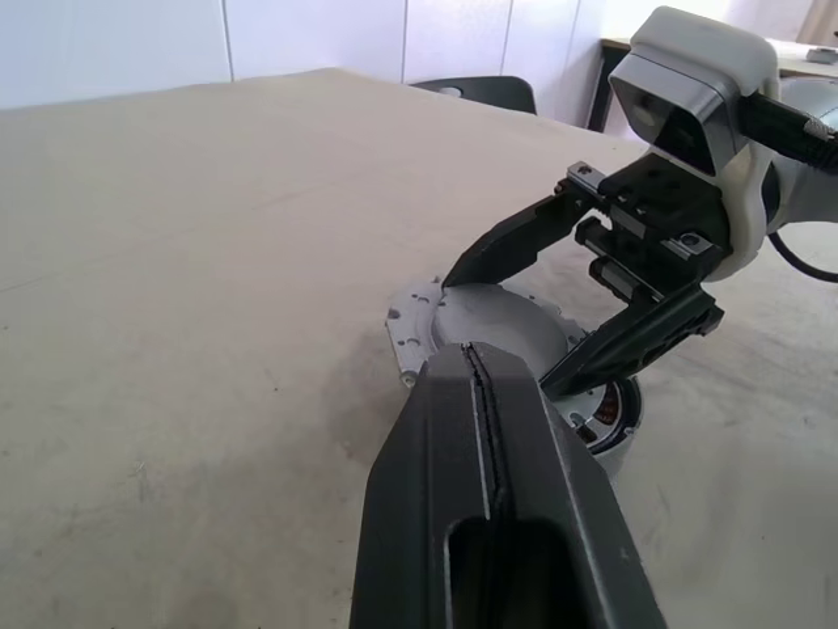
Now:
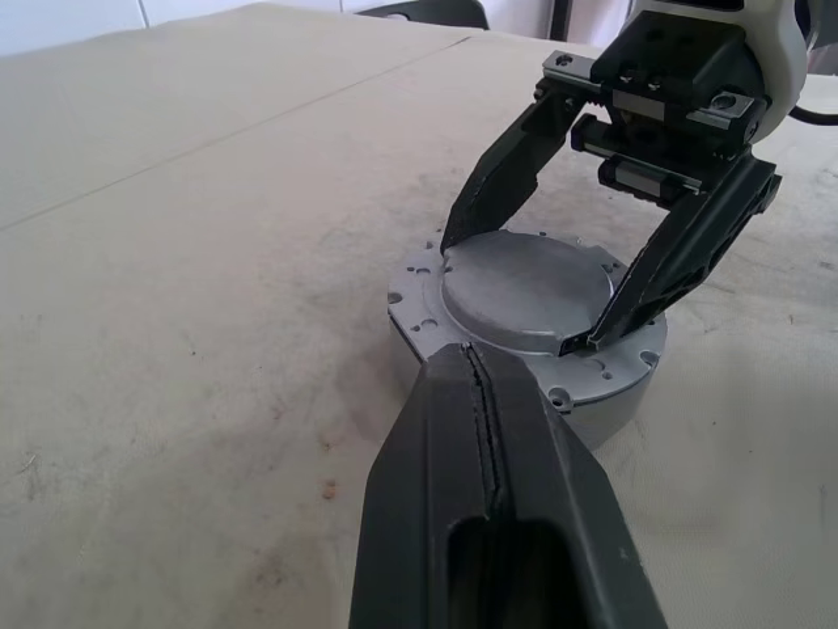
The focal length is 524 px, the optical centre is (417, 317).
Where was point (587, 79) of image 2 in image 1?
[595, 189]
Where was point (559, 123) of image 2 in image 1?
[568, 217]
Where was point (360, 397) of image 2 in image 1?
[372, 446]
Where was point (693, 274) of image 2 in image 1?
moved
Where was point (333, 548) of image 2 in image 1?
[336, 578]
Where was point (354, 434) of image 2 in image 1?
[363, 479]
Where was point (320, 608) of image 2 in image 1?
out of view
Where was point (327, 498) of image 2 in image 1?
[335, 533]
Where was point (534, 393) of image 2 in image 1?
on the gripper
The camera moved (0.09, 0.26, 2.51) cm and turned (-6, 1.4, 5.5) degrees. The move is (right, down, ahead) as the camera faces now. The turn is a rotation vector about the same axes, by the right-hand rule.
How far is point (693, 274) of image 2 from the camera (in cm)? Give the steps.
Match in image 1: it moved, so can't triangulate
Depth ≈ 15.1 cm
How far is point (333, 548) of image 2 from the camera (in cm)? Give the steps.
Match in image 1: (336, 578)
Lens distortion: small
With the camera's turn undone = (336, 578) rotated by (6, -1.4, -5.5) degrees = (349, 520)
Disparity in y = 520 − 548 = -28 px
Pixels from centre = 520 − 317 = 203 px
Depth = (focal length × move down − pixels from centre × move ahead) ÷ disparity = (524 × 0.26 − 203 × 2.51) ÷ (-28) = (136.24 − 509.53) ÷ (-28) = -373.29 ÷ (-28) = 13.3 cm
